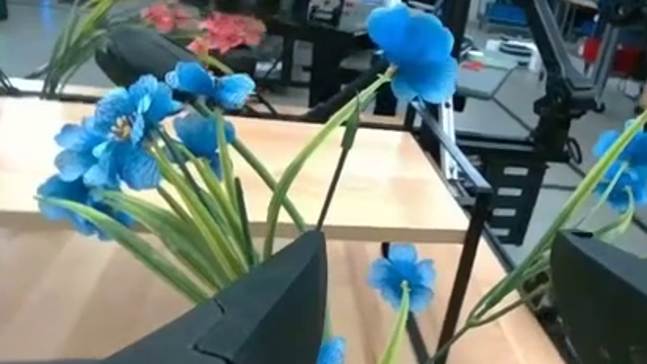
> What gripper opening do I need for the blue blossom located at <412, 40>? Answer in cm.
Maybe 2.3 cm.
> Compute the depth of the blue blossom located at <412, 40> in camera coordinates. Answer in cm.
Approximately 17.1 cm.
